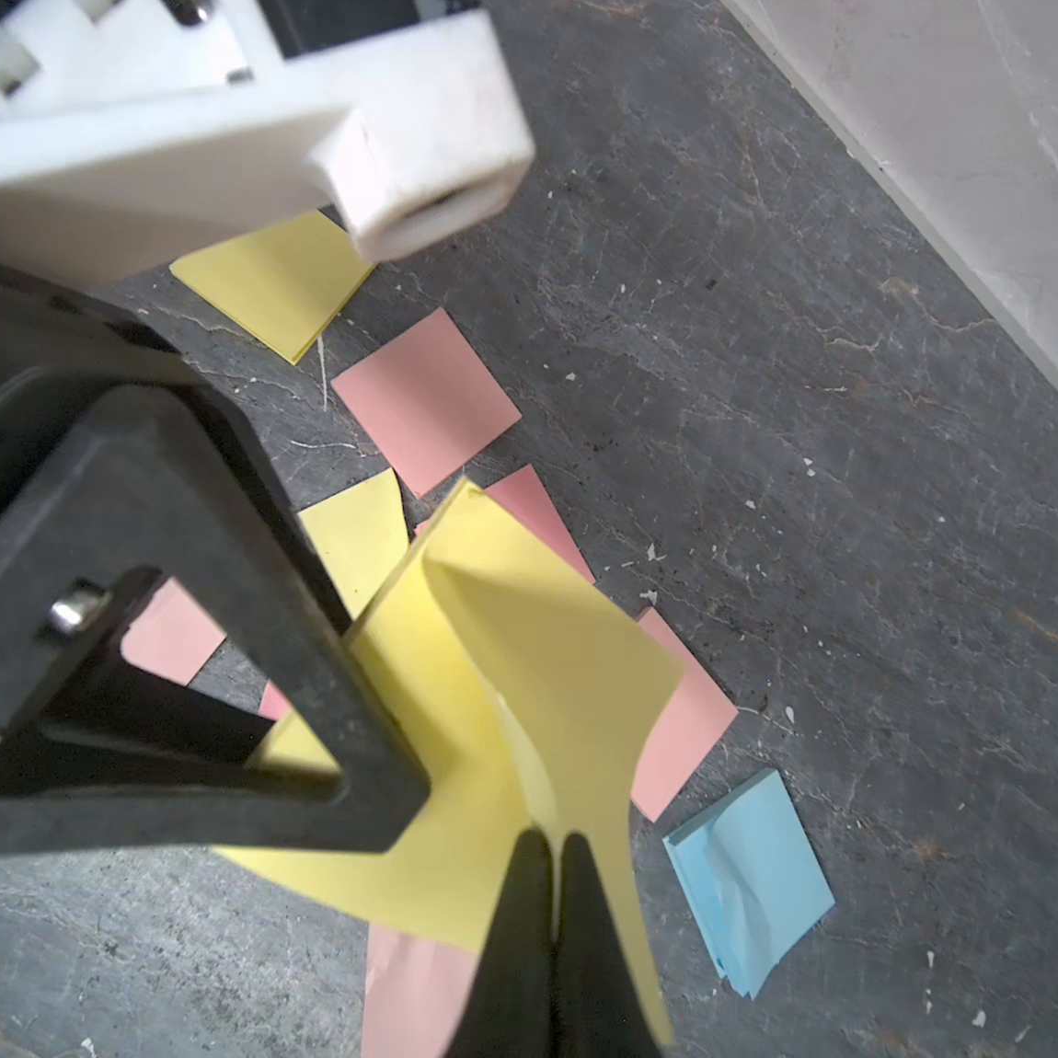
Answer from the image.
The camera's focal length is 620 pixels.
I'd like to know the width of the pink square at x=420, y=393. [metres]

0.073 m

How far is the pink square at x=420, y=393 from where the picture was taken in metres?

0.345 m

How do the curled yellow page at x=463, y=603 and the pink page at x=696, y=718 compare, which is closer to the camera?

the curled yellow page

